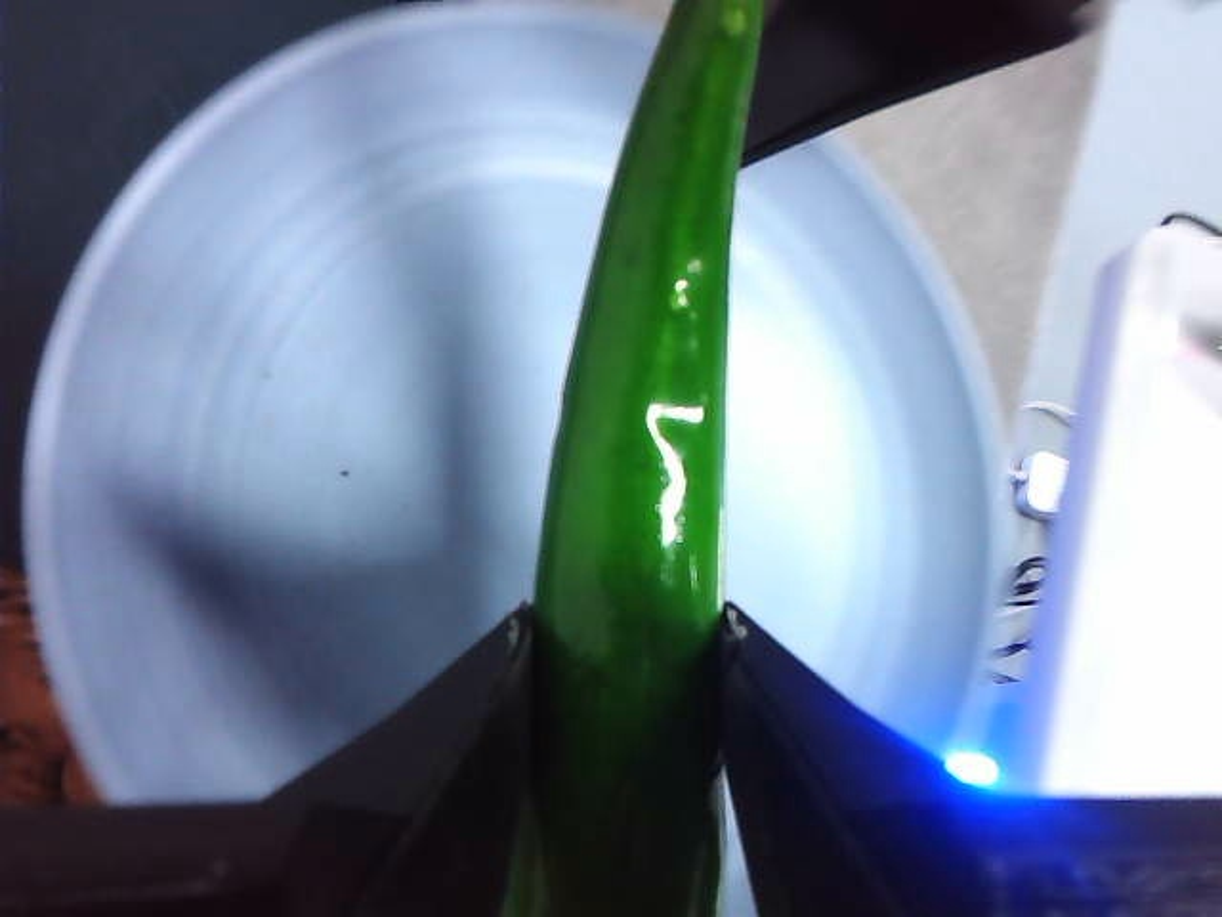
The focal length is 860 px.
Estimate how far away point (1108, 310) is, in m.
0.377
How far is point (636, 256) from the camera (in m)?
0.122
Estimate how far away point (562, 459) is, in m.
0.124
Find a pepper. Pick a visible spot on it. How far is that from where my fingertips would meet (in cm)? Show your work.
Where the fingertips would meet: at (624, 634), depth ≈ 13.3 cm
Pepper: at (625, 826), depth ≈ 11.4 cm
Forward = object depth − fingertip depth = 11.4 − 13.3 = -1.9 cm
Right of the fingertips ≈ 0.0 cm
Down from the fingertips ≈ 2.1 cm
Total distance = √(forward² + right² + down²) = √((-1.9)² + 0.0² + 2.1²) = 2.8 cm
